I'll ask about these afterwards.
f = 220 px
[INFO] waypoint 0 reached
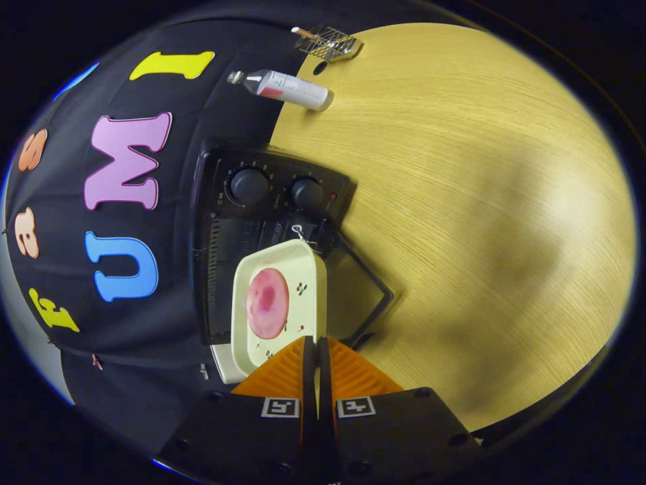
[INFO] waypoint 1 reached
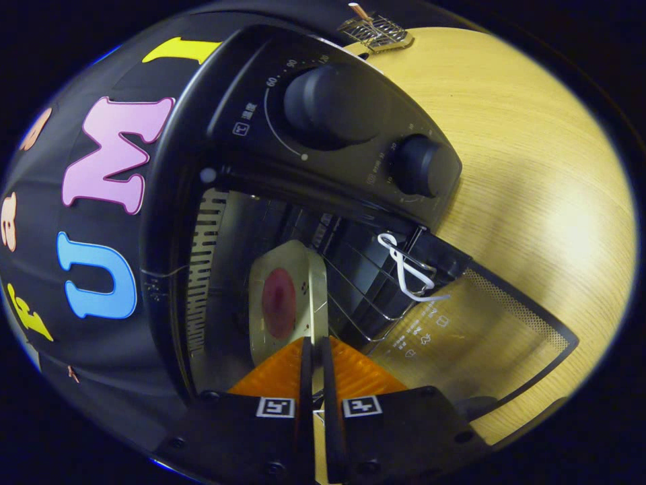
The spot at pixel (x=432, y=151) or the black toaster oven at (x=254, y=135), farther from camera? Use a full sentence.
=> Of the spot at pixel (x=432, y=151) and the black toaster oven at (x=254, y=135), the more remote from the camera is the spot at pixel (x=432, y=151).
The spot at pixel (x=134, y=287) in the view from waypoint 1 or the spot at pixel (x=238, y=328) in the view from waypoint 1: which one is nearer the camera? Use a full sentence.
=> In the comparison between the spot at pixel (x=134, y=287) in the view from waypoint 1 and the spot at pixel (x=238, y=328) in the view from waypoint 1, the closer to the camera is the spot at pixel (x=238, y=328) in the view from waypoint 1.
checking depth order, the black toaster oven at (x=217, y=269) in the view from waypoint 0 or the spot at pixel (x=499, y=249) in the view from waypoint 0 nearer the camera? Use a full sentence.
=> When the black toaster oven at (x=217, y=269) in the view from waypoint 0 and the spot at pixel (x=499, y=249) in the view from waypoint 0 are compared by distance to the camera, the closer is the spot at pixel (x=499, y=249) in the view from waypoint 0.
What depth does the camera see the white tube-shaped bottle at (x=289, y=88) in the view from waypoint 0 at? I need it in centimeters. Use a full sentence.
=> In camera coordinates, the white tube-shaped bottle at (x=289, y=88) in the view from waypoint 0 has a depth of 28.1 centimetres.
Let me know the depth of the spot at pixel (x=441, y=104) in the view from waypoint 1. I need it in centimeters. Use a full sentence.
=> The spot at pixel (x=441, y=104) in the view from waypoint 1 appears at a camera distance of 17.0 centimetres.
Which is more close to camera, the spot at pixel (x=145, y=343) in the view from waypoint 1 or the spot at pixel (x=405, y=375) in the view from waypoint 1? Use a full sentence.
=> Looking at the spot at pixel (x=145, y=343) in the view from waypoint 1 and the spot at pixel (x=405, y=375) in the view from waypoint 1, what sits nearer the lens is the spot at pixel (x=405, y=375) in the view from waypoint 1.
